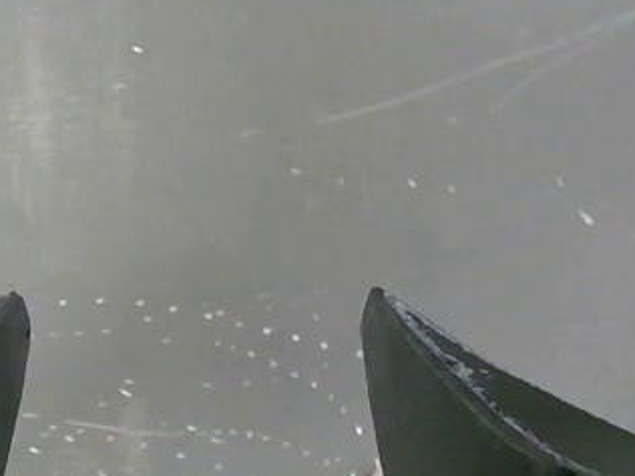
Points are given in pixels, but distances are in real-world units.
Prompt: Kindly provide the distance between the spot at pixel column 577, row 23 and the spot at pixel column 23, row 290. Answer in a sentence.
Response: As the crow flies, the spot at pixel column 577, row 23 to the spot at pixel column 23, row 290 is 25.2 centimeters.

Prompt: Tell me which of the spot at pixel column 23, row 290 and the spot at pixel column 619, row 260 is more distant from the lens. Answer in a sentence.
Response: Between the spot at pixel column 23, row 290 and the spot at pixel column 619, row 260, the greater distance from the camera belongs to the spot at pixel column 619, row 260.

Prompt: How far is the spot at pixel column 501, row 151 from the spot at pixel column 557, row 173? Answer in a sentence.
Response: The 3D distance between the spot at pixel column 501, row 151 and the spot at pixel column 557, row 173 comes to 2.6 centimeters.

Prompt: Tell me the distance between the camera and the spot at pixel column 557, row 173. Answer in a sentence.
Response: Seen from the camera, the spot at pixel column 557, row 173 lies at a depth of 34.2 centimeters.

